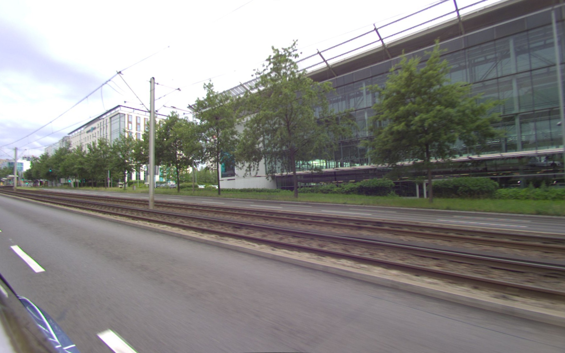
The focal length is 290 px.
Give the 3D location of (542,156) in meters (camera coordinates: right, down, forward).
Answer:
(23.72, -1.68, 26.38)

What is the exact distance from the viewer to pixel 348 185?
105 feet

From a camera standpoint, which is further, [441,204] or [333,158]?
[333,158]

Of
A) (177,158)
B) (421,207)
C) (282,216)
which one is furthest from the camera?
(177,158)

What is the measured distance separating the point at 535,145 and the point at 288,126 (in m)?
22.6

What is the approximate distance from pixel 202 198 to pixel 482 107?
2952cm

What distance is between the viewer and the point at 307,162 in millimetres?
26758

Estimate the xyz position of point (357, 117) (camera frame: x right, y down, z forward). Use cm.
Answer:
(1087, -765, 4004)

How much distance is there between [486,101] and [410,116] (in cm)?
426

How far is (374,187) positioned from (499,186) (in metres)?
9.84

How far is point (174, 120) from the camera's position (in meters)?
43.1

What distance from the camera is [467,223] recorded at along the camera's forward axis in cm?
1145

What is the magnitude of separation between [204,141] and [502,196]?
2822 centimetres

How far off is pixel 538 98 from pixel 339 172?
2149 cm

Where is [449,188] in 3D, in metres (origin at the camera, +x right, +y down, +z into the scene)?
(14.45, 1.06, 24.74)

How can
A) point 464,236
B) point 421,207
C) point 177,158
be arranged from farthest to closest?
point 177,158, point 421,207, point 464,236

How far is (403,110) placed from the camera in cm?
1778

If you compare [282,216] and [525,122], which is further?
[525,122]

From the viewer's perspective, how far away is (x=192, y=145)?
32.6 meters

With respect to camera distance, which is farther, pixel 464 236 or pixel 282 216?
pixel 282 216

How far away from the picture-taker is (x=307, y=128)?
82.7 ft

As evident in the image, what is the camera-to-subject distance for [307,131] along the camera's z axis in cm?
2518

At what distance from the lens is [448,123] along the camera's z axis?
57.0 ft
